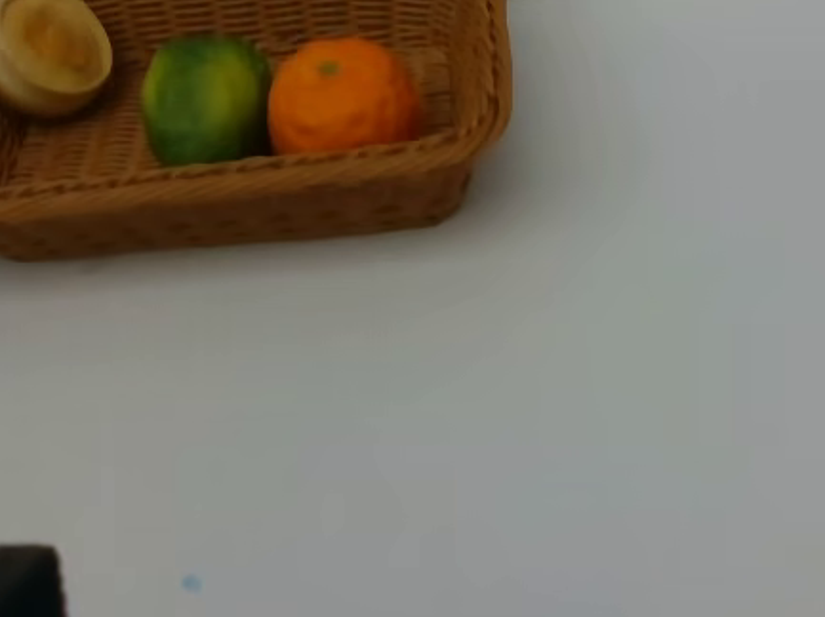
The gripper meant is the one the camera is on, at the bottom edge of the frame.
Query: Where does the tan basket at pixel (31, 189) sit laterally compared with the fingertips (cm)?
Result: left: 17.4 cm
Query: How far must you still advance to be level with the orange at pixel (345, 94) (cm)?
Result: 42.2 cm
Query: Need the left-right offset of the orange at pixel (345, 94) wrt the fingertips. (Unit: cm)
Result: left: 3.5 cm
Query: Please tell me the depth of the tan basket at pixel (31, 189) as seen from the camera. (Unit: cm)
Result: 51.3 cm
